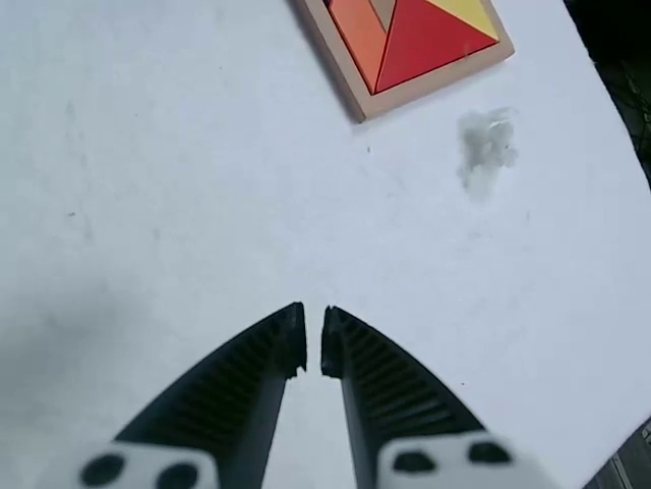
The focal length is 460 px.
Prompt: If I'm looking through this camera, how far away is the point at (534, 261) (cm)? No need to be exact.
Response: 29 cm

Prompt: Which is nearer to the camera, would you say: the point at (76, 97) or the point at (250, 391)?
Response: the point at (250, 391)

Prompt: camera to the point at (177, 309) distance pls
Give it in cm. No need to be exact.
Response: 20 cm

